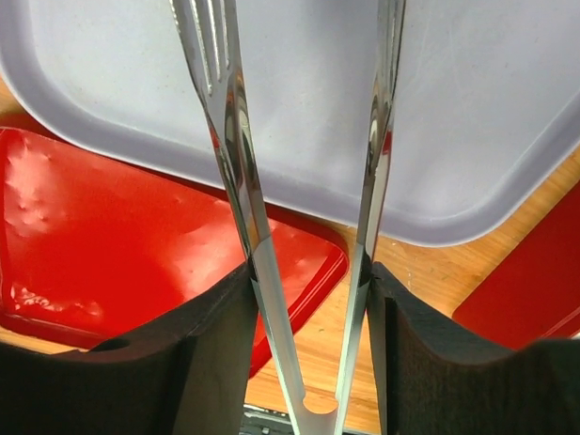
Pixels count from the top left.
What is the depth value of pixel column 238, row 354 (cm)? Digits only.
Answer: 10.8
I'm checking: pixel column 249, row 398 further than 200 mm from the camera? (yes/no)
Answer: yes
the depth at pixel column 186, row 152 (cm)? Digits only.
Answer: 18.8
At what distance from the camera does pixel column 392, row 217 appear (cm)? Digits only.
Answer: 20.4
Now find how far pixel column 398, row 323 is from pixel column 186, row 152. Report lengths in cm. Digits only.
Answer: 13.4
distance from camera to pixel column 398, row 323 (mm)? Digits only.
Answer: 86
